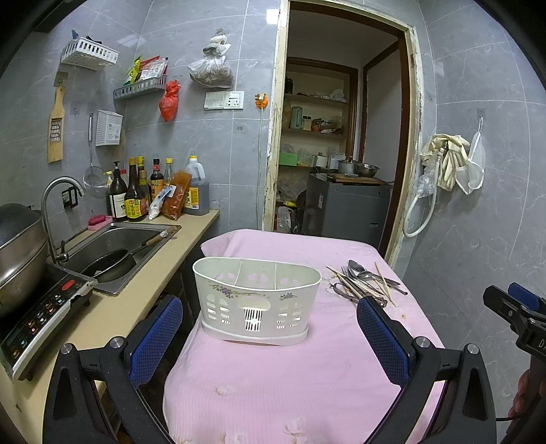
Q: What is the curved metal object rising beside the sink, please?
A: A kitchen faucet
Q: Camera-to-white plastic utensil holder seen at (257, 301) range? Use millimetres.
A: About 278 millimetres from the camera.
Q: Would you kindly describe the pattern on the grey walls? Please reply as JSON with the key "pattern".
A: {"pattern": "large rectangular tiles with light veining"}
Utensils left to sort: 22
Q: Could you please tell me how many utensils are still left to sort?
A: There are 22 utensils left to sort.
Q: Compute the depth of the sink seen at (116, 253) in camera coordinates. Use millimetres.
A: The camera is 588 millimetres from the sink seen at (116, 253).
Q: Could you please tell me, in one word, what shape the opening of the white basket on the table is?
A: Oval
Q: Give the depth of the spot at (191, 373) relative to the camera. Use millimetres.
A: 247 millimetres or so.
